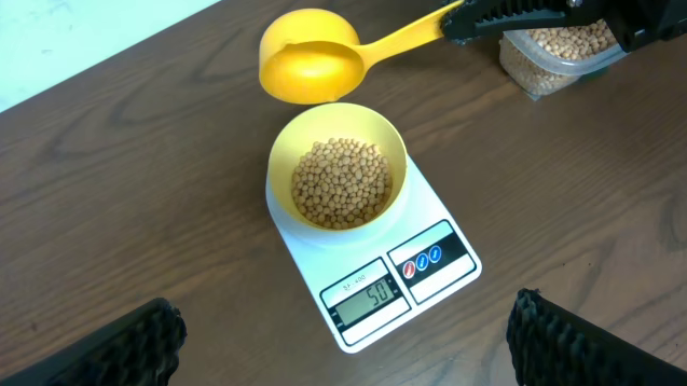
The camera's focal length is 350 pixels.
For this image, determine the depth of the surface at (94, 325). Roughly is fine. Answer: Approx. 35 centimetres.
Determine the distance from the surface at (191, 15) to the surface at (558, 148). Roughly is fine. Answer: Approx. 50 centimetres.
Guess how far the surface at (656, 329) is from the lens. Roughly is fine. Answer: Approx. 31 centimetres.
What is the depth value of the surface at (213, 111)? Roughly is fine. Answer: Approx. 43 centimetres.
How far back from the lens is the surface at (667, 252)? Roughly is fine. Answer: Approx. 33 centimetres.
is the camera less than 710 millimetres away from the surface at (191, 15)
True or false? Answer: True.
